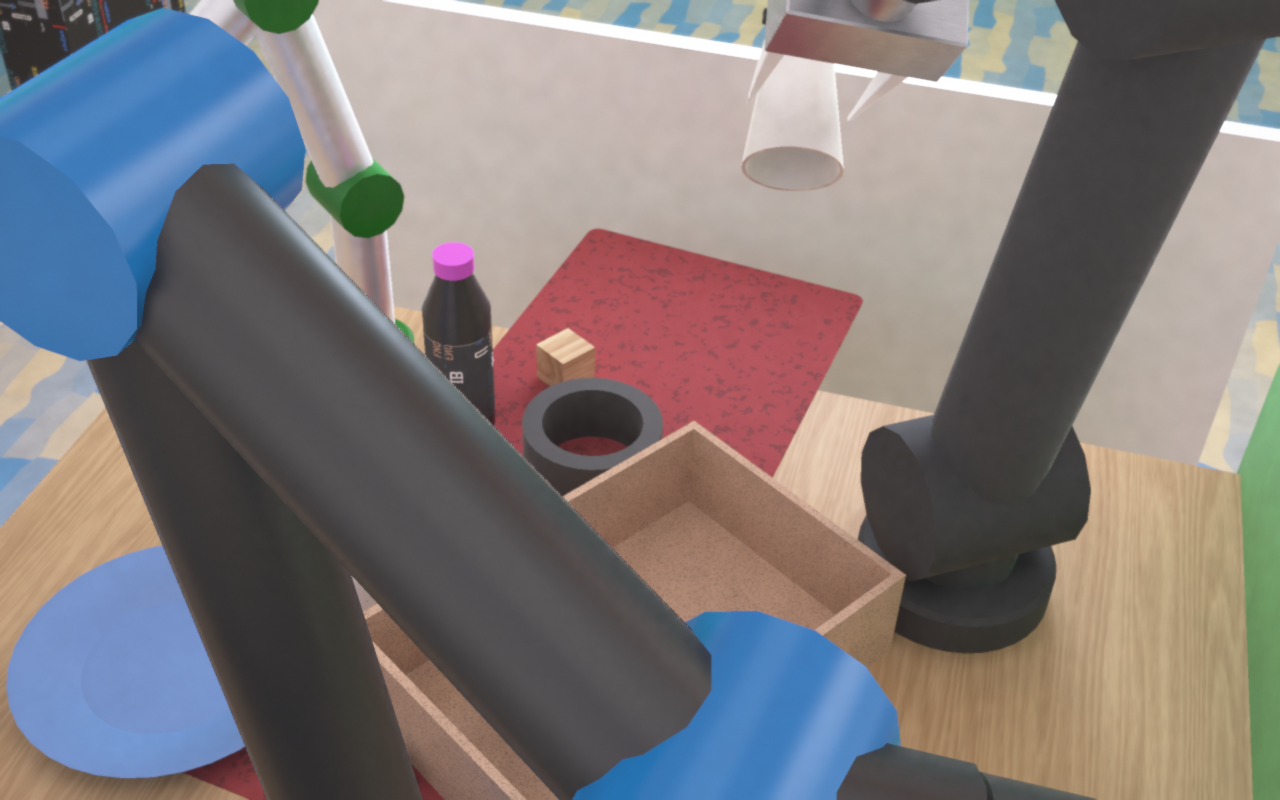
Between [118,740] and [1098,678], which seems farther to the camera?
[1098,678]

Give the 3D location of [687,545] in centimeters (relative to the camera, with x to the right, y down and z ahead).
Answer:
(3.4, 10.6, 108.8)

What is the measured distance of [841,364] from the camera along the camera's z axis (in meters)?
1.519

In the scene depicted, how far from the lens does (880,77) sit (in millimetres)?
1095

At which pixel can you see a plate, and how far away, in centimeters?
(120, 676), 97.9 centimeters

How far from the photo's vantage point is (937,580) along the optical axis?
1019mm

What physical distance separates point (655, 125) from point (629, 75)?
54 millimetres

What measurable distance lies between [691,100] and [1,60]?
231.6 cm

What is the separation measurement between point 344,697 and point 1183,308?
3.291ft

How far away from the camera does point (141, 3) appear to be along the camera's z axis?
283.8 cm

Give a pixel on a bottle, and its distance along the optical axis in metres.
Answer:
[460,326], 1.100 metres

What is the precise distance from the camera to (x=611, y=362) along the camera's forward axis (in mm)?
1253

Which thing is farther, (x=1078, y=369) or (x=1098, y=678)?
(x=1098, y=678)

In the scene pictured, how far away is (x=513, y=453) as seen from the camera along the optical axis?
458mm

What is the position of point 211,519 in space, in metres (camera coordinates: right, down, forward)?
(-0.154, 0.043, 0.539)

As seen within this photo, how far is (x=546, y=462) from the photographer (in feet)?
3.579

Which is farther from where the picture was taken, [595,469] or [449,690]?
[595,469]

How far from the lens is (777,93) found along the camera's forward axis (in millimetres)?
1141

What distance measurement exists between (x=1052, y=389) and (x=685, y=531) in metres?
0.323
